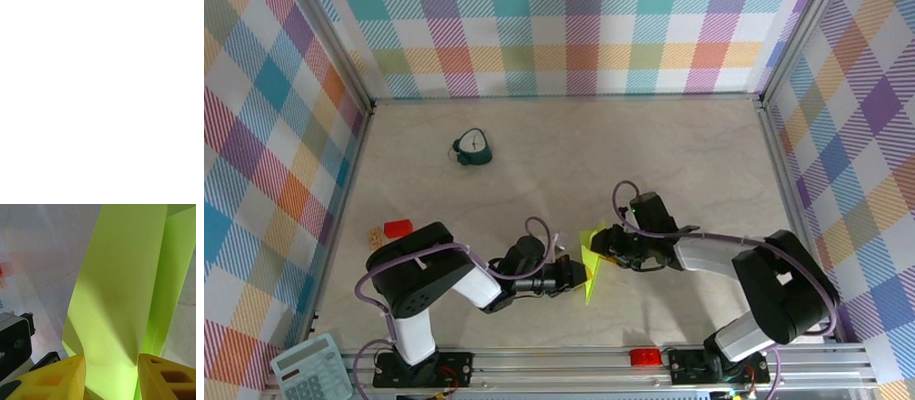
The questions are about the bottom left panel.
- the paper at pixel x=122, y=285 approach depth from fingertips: 9mm
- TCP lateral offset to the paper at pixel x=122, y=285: right 6mm
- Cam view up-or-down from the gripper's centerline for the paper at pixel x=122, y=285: up
